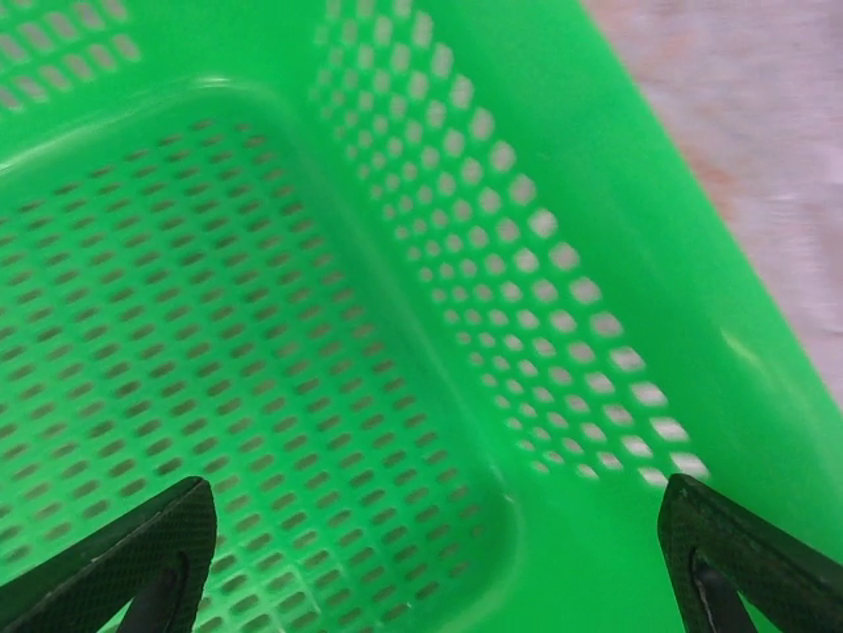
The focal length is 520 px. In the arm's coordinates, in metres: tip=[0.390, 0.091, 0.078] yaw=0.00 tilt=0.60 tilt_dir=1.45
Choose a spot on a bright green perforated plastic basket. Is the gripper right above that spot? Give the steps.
Bright green perforated plastic basket: pixel (378, 267)
Where the gripper would land: (417, 457)
Gap right in the picture ≈ -0.013 m
Gap up in the picture ≈ 0.061 m
Picture right, in the arm's axes = (cos(yaw), sin(yaw)) = (cos(0.00), sin(0.00)) = (1.000, 0.000)
Picture up, in the arm's axes = (-sin(yaw), cos(yaw)) = (0.000, 1.000)
Move = gap right × picture right + gap up × picture up = -0.013 × (1.000, 0.000) + 0.061 × (0.000, 1.000) = (-0.013, 0.061) m
Target = tip + move = (0.390, 0.091) + (-0.013, 0.061) = (0.377, 0.152) m
Length of the move = √((-0.013)² + 0.061²) = 0.062 m
Lined up (within 0.02 m)? 0.062 ≥ 0.02, so no
